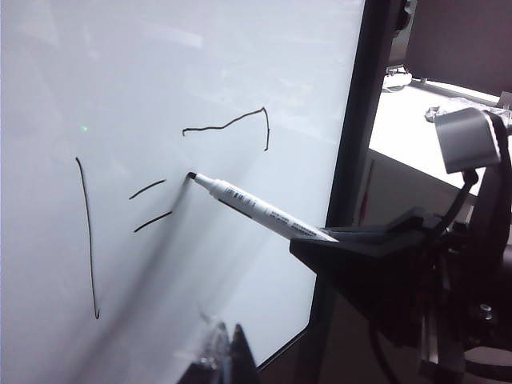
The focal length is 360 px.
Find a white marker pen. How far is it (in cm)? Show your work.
Pixel: (235, 198)
Opposite edges: (188, 174), (312, 238)
Span in the image = sqrt((312 - 188)^2 + (238 - 174)^2) = 140 px
Physical span: about 10.2 cm
Depth = focal length * physical span / span in the image = 360 * 10.2 / 140 = 26.2 cm
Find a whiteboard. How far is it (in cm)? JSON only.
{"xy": [106, 79], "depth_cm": 20.1}
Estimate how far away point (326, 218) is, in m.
0.448
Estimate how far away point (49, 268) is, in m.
0.224
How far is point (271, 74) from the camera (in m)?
0.285
